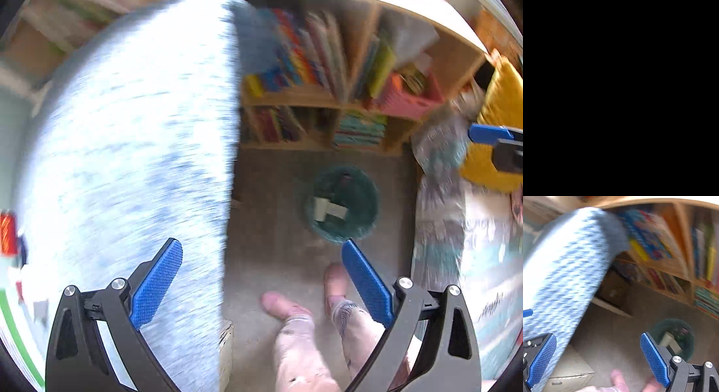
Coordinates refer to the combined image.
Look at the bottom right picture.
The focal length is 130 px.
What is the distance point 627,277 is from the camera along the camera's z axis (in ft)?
3.392

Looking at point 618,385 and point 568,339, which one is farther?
point 618,385

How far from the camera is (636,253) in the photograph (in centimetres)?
57.4

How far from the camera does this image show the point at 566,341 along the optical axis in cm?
39.8

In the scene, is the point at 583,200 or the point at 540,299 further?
the point at 583,200

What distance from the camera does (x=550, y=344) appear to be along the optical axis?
3.38 inches

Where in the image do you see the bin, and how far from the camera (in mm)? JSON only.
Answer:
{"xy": [673, 338], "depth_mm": 666}

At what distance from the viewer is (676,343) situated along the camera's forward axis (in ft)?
2.123

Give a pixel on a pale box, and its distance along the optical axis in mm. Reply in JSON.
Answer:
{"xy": [570, 370], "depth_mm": 738}

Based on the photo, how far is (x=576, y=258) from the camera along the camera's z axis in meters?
0.325

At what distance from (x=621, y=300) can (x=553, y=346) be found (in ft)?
3.023

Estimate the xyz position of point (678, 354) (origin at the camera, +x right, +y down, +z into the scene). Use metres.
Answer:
(0.353, 0.340, 0.613)

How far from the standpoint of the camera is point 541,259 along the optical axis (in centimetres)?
35.0

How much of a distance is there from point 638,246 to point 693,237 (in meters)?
0.294

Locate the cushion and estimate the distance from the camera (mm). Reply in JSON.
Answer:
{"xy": [566, 271], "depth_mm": 316}

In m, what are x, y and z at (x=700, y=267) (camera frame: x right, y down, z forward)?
(0.282, -0.093, 0.368)

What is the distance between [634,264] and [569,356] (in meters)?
0.899

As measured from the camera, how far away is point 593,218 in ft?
1.022

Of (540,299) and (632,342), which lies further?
(632,342)

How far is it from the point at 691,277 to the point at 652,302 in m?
0.494
